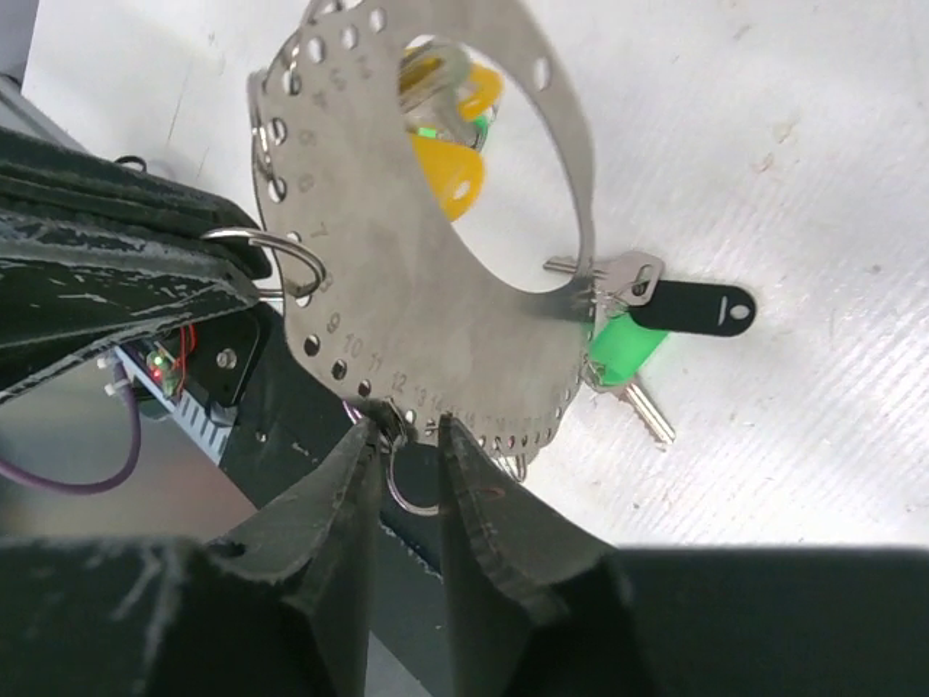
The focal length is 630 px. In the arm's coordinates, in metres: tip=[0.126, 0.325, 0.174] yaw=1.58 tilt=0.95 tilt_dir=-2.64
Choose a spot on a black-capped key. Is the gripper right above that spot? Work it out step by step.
Black-capped key: pixel (697, 308)
Going straight down, the gripper lands at: (421, 424)
Gap right in the image ≈ 0.037 m
Gap up in the image ≈ 0.026 m
Image right, in the arm's axes = (cos(yaw), sin(yaw)) = (cos(1.58), sin(1.58)) = (-0.009, 1.000)
Image up, in the arm's axes = (-sin(yaw), cos(yaw)) = (-1.000, -0.009)
Move = gap right · image right + gap up · image up = 0.037 · (-0.009, 1.000) + 0.026 · (-1.000, -0.009) = (-0.026, 0.037) m
New position = tip + move = (0.126, 0.325) + (-0.026, 0.037) = (0.100, 0.362) m
Distance to move = √((-0.026)² + 0.037²) = 0.045 m
Lined up (within 0.02 m)? 0.045 ≥ 0.02, so no
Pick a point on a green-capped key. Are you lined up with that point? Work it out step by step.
Green-capped key: pixel (624, 349)
Going straight down, the gripper lands at: (421, 424)
Gap right in the image ≈ 0.009 m
Gap up in the image ≈ 0.008 m
Image right, in the arm's axes = (cos(yaw), sin(yaw)) = (cos(1.58), sin(1.58)) = (-0.009, 1.000)
Image up, in the arm's axes = (-sin(yaw), cos(yaw)) = (-1.000, -0.009)
Move = gap right · image right + gap up · image up = 0.009 · (-0.009, 1.000) + 0.008 · (-1.000, -0.009) = (-0.008, 0.009) m
New position = tip + move = (0.126, 0.325) + (-0.008, 0.009) = (0.118, 0.334) m
Distance to move = √((-0.008)² + 0.009²) = 0.012 m
Lined up (within 0.02 m)? 0.012 < 0.02, so yes
